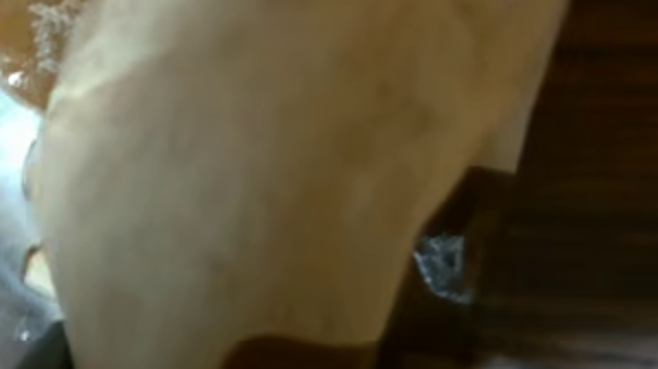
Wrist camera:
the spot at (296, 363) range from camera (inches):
2.8
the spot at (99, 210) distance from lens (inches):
2.8
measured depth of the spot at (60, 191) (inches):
2.9
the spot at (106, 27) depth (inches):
2.9
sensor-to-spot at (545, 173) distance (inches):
3.6
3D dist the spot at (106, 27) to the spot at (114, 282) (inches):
1.1
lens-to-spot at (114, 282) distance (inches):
2.8
